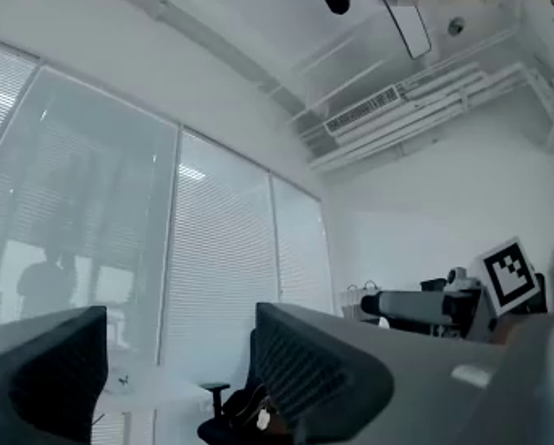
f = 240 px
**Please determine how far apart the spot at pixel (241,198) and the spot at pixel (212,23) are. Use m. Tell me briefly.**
About 1.70 metres apart.

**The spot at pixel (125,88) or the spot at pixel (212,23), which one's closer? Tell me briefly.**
The spot at pixel (125,88), by the look of it.

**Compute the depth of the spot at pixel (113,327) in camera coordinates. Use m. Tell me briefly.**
Estimated at 1.01 metres.

